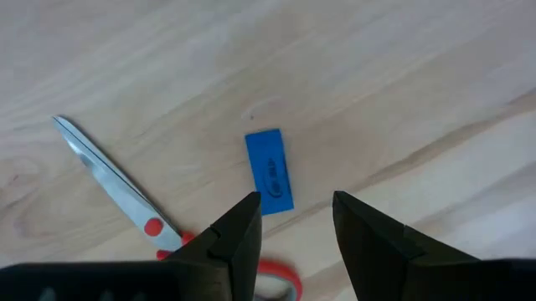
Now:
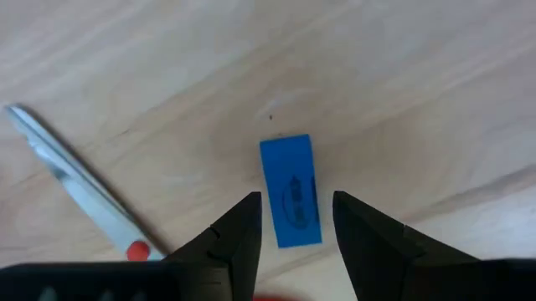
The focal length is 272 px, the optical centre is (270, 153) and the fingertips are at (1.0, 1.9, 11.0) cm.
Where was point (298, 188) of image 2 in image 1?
[273, 167]
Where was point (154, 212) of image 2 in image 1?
[165, 194]
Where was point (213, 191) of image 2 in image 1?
[209, 175]
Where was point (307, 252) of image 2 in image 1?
[283, 219]
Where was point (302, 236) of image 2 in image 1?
[279, 204]
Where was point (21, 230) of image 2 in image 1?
[54, 217]
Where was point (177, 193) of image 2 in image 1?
[183, 178]
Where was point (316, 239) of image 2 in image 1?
[289, 206]
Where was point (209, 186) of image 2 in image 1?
[207, 171]
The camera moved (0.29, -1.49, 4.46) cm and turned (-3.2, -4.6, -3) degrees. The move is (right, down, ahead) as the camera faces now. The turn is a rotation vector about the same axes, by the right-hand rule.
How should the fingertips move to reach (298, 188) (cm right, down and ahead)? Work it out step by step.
In image 1: (273, 167)
Lens distortion: small
Without the rotation = (273, 167) rotated by (3.2, 4.6, 3) degrees = (295, 153)
Disparity in y = 153 - 188 = -35 px
Pixels from centre = 153 - 153 = 0 px
Depth = (focal length * move down - pixels from centre * move ahead) / disparity = (272 * (-1.49) - 0 * 4.46) / (-35) = (-405.28 - 0) / (-35) = -405.28 / (-35) = 11.6 cm
Right of the camera = (x - centre x) * depth / focal length = (298 - 270) * 11.6 / 272 = 1.2 cm
Down from the camera = (y - centre y) * depth / focal length = (188 - 153) * 11.6 / 272 = 1.5 cm
From the fingertips = (right, down, depth) - fingertips = (1.2, 1.5, 11.6) - (1.0, 1.9, 11.0) = (0.2, -0.4, 0.6) cm
Would the fingertips close on that exact spot? maybe
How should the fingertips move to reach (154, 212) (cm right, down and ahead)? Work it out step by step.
In image 1: (165, 194)
Lens distortion: small
Without the rotation = (165, 194) rotated by (3.2, 4.6, 3) degrees = (188, 173)
Disparity in y = 173 - 212 = -39 px
Pixels from centre = 173 - 153 = 20 px
Depth = (focal length * move down - pixels from centre * move ahead) / disparity = (272 * (-1.49) - 20 * 4.46) / (-39) = (-405.28 - 89.2) / (-39) = -494.48 / (-39) = 12.7 cm
Right of the camera = (x - centre x) * depth / focal length = (154 - 270) * 12.7 / 272 = -5.4 cm
Down from the camera = (y - centre y) * depth / focal length = (212 - 153) * 12.7 / 272 = 2.8 cm
From the fingertips = (right, down, depth) - fingertips = (-5.4, 2.8, 12.7) - (1.0, 1.9, 11.0) = (-6.4, 0.9, 1.7) cm
Would the fingertips close on that exact spot? no
